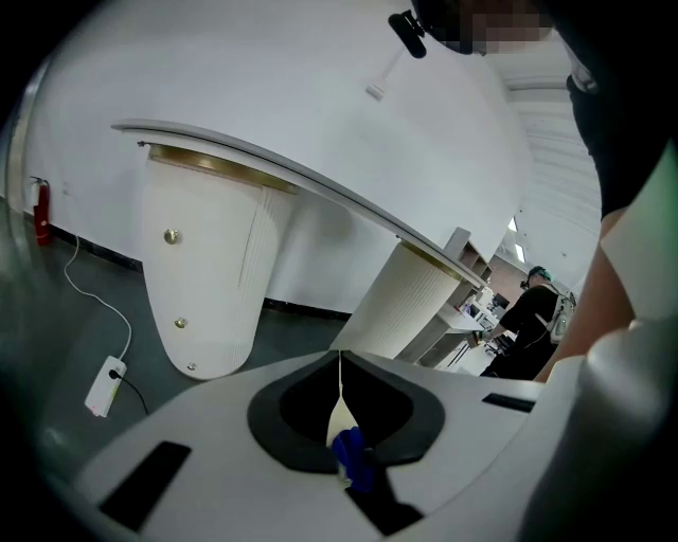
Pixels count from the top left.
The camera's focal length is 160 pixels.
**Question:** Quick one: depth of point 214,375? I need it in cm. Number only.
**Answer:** 45.4

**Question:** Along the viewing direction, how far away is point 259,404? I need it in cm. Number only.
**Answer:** 4.8

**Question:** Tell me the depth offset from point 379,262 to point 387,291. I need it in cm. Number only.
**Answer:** -37.6

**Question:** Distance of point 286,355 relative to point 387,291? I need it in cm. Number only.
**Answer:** 56.8

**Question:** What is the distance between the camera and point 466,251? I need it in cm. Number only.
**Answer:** 107.6

